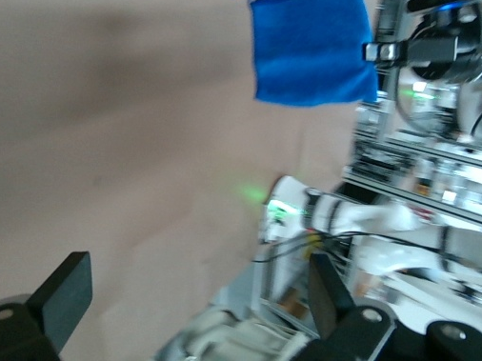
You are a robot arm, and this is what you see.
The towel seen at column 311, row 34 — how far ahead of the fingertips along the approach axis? 0.309 m
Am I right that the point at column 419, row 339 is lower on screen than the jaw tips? yes
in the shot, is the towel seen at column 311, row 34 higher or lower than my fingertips higher
